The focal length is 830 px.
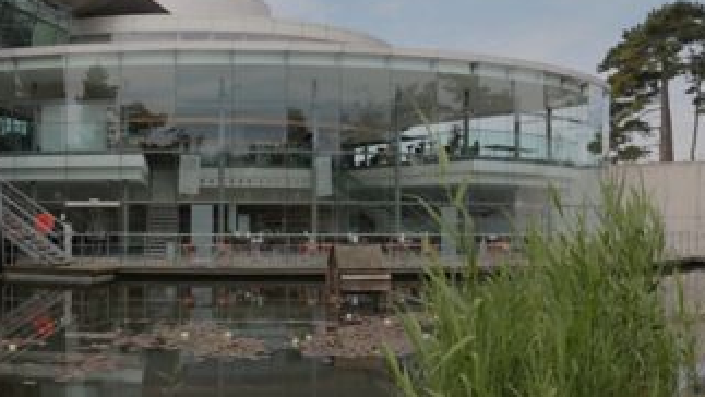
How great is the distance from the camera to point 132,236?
25.7 meters

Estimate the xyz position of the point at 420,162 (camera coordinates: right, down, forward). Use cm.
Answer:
(206, -110, 2530)

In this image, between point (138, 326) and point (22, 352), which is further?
point (138, 326)

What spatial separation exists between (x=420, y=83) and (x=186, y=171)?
8.00 m

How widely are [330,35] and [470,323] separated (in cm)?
3730

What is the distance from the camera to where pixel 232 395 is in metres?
8.72

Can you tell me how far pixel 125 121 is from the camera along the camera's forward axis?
26.2 m

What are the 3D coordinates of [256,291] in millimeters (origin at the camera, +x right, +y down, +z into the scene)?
(-2271, 2184, 19835)

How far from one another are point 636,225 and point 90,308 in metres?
12.3

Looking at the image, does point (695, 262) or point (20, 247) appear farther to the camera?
point (695, 262)

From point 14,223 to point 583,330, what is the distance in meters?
21.9

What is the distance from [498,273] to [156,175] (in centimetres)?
2195

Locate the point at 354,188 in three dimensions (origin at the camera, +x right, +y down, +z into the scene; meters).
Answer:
(0.07, -0.32, 26.57)

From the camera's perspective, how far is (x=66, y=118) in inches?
1046

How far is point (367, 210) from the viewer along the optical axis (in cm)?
2655

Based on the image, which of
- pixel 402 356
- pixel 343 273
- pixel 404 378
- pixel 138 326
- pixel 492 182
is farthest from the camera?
pixel 492 182

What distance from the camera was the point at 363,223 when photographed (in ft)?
87.1

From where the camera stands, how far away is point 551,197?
5586mm

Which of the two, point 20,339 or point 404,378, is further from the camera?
point 20,339

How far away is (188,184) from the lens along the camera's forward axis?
2594cm

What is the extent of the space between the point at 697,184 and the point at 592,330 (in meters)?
33.3

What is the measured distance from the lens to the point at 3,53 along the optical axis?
27.2 meters

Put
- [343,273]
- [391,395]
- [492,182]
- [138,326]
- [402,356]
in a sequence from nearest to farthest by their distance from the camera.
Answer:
[391,395] → [402,356] → [138,326] → [343,273] → [492,182]
